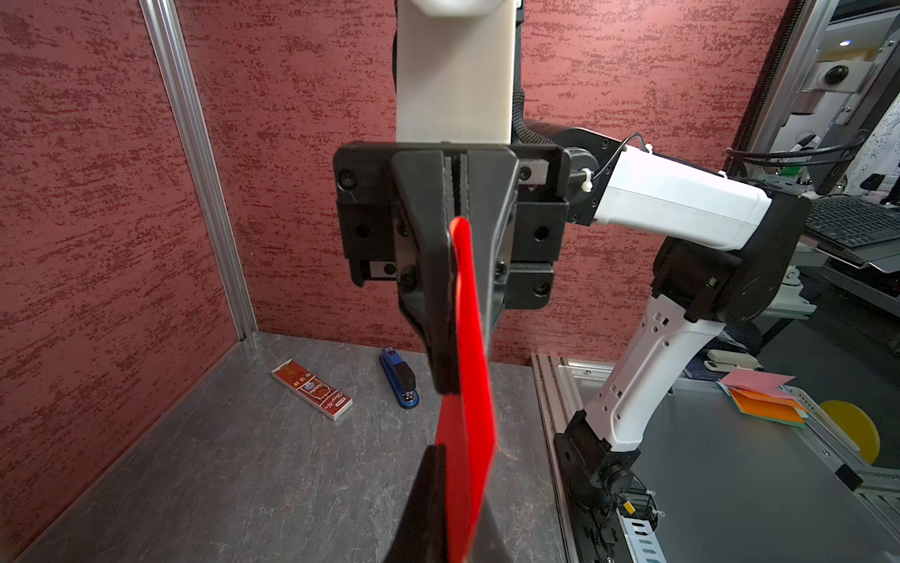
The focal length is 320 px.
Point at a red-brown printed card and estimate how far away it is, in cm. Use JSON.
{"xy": [311, 390], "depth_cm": 64.6}
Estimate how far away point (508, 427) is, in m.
0.611
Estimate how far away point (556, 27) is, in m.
0.514
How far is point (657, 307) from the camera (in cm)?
37.8
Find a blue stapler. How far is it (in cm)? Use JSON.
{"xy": [401, 383], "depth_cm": 64.4}
